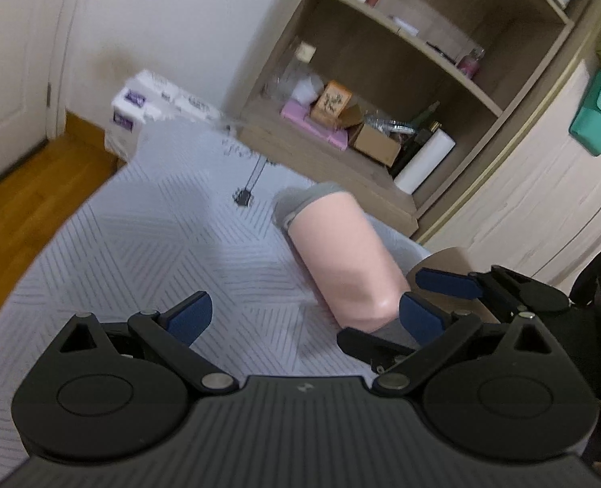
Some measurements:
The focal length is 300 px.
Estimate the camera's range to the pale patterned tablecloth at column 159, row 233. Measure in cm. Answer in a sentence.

The depth of the pale patterned tablecloth at column 159, row 233 is 18.6 centimetres.

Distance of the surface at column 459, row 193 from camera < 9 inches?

No

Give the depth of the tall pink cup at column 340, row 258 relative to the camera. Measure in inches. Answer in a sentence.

The camera is separated from the tall pink cup at column 340, row 258 by 7.9 inches.

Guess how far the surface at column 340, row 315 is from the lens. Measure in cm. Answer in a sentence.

The surface at column 340, row 315 lies at roughly 20.1 centimetres from the camera.

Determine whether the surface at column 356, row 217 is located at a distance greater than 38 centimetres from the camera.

No

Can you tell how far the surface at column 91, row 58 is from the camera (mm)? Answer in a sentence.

In camera coordinates, the surface at column 91, row 58 has a depth of 760 millimetres.

